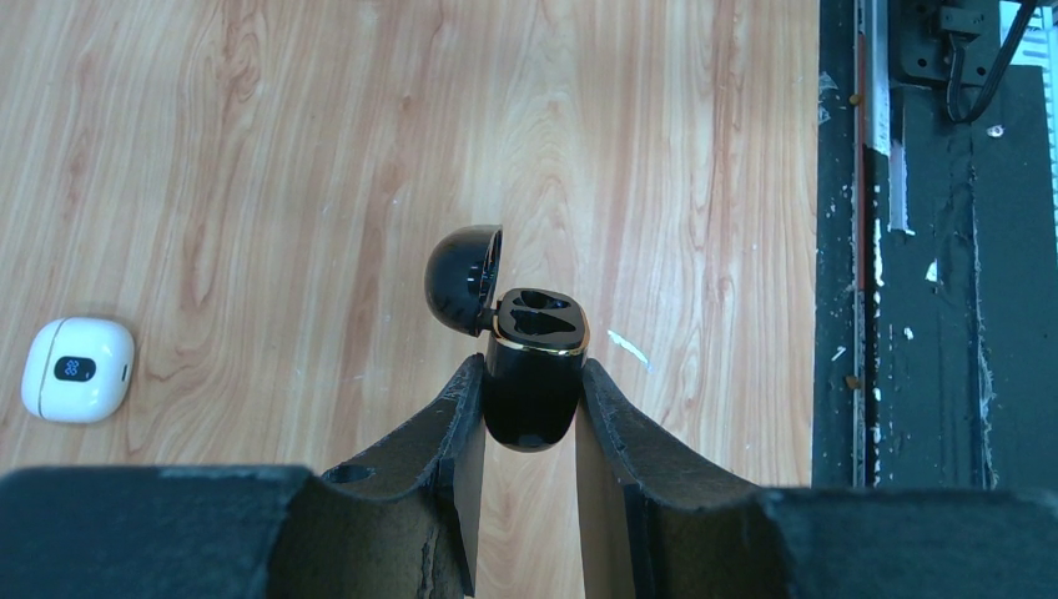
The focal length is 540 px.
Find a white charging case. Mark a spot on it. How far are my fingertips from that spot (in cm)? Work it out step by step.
Where the fingertips would meet: pixel (533, 367), depth ≈ 14.9 cm
White charging case: pixel (79, 362), depth ≈ 26.9 cm
Ahead = object depth − fingertip depth = 26.9 − 14.9 = 12.0 cm
Right of the fingertips ≈ -23.1 cm
Down from the fingertips ≈ 1.2 cm
Distance = √(ahead² + right² + down²) = √(12.0² + (-23.1)² + 1.2²) = 26.1 cm
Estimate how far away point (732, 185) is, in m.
0.334
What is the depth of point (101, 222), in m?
0.305
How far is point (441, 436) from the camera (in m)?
0.091
